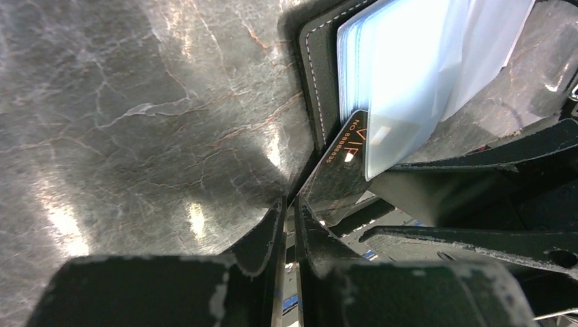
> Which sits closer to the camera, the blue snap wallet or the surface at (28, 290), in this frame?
I can't spot any blue snap wallet.
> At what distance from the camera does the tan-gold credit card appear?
This image doesn't seem to have a tan-gold credit card in it.
